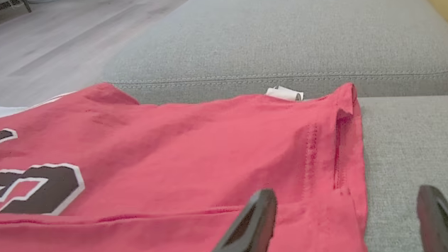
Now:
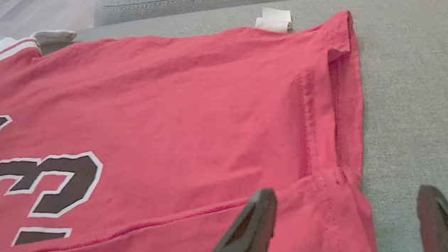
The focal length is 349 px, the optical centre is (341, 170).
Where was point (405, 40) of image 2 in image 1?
out of view
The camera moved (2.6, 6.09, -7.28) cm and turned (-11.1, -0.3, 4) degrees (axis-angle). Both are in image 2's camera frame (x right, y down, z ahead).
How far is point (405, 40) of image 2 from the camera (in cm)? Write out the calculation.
Same point in image 1: out of view, so can't triangulate
Depth by eye ≈ 26.5 cm
